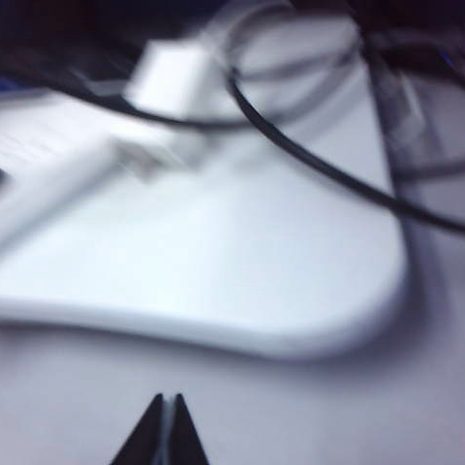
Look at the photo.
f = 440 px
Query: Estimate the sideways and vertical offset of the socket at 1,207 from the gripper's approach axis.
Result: Move 10.2 centimeters to the left and 2.9 centimeters down.
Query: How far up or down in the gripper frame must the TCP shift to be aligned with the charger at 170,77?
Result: Shift 2.3 centimeters up to line up.
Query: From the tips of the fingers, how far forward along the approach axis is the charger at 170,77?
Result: 20.6 centimeters more.
